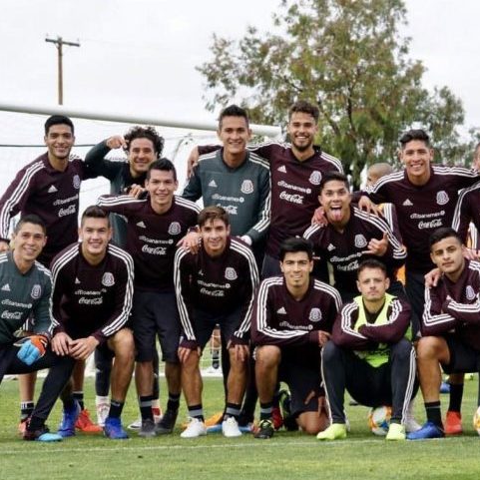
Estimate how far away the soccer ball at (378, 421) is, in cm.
920.3
